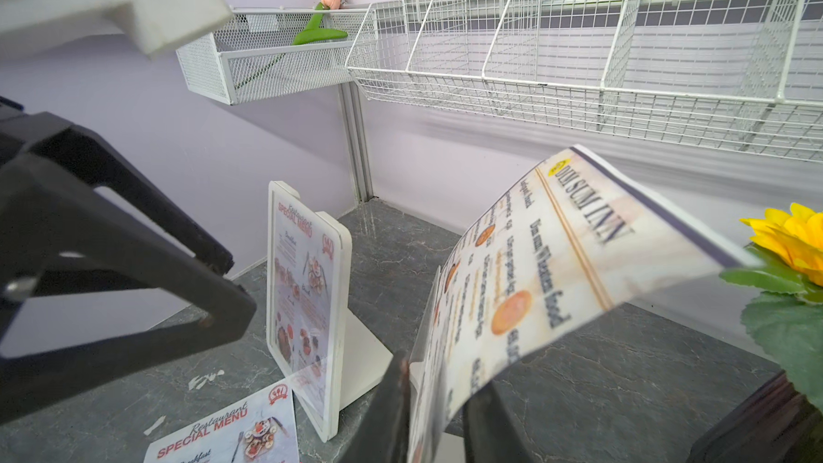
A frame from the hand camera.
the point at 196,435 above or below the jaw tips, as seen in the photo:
Below.
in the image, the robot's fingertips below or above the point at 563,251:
Below.
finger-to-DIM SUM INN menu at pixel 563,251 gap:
2 inches.
